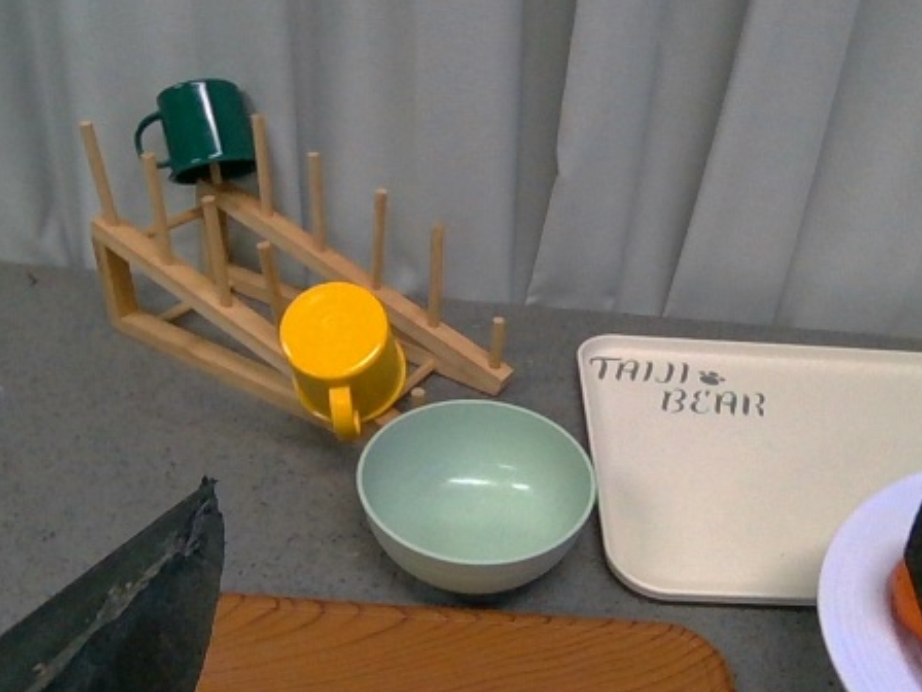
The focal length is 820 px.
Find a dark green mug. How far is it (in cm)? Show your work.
Location: (202, 112)
Opposite edges: (185, 83), (199, 179)
Span in pixels = √((199 - 185)² + (179 - 83)²) = 97 px
Physical span ≈ 7.5 cm
Distance = focal length · physical span / span in pixels = 820 · 7.5 / 97 = 63.4 cm
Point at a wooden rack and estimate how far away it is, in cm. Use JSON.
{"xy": [221, 291], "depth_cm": 58.9}
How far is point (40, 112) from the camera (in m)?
0.701
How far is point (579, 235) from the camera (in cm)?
70.4
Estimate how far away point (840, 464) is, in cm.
58.3
